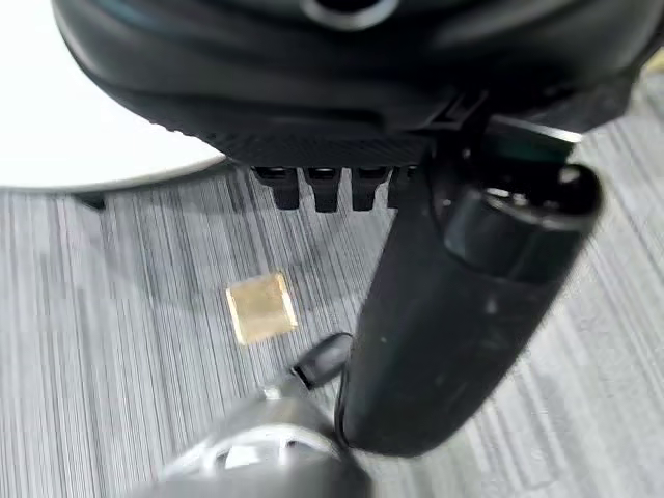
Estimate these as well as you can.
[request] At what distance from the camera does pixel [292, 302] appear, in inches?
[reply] About 24.2 in from the camera.
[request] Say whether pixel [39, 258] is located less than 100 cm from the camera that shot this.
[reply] yes
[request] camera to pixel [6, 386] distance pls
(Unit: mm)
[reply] It's 612 mm away.
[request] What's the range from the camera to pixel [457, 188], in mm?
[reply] Roughly 47 mm from the viewpoint.
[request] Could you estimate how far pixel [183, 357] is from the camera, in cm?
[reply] It's 60.5 cm away.
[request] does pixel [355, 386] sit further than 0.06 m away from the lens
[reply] yes
